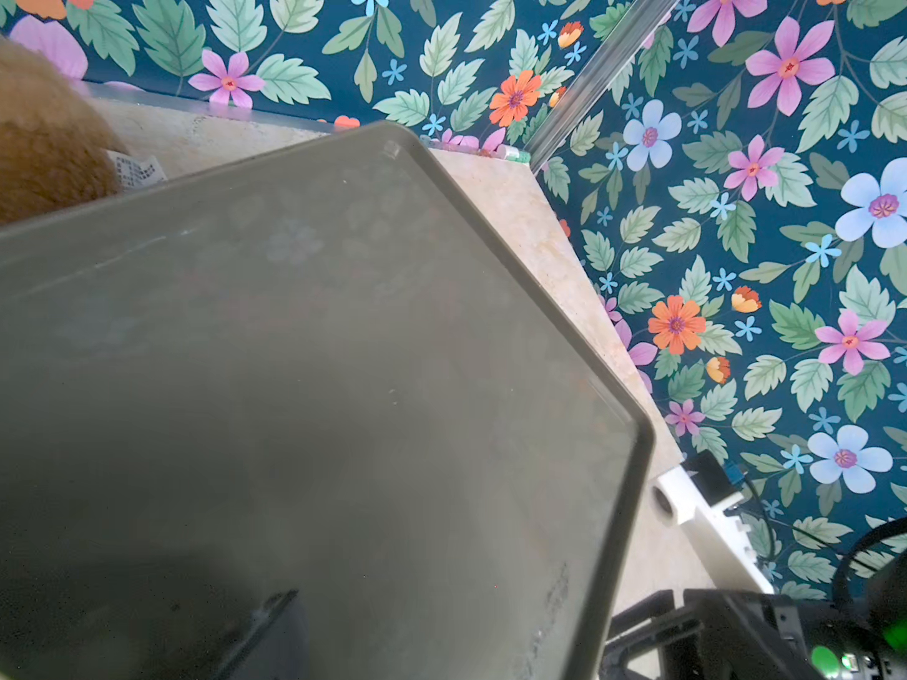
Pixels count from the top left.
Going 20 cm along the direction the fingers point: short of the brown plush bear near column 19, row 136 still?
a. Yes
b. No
b
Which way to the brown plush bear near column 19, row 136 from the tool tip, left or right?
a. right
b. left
b
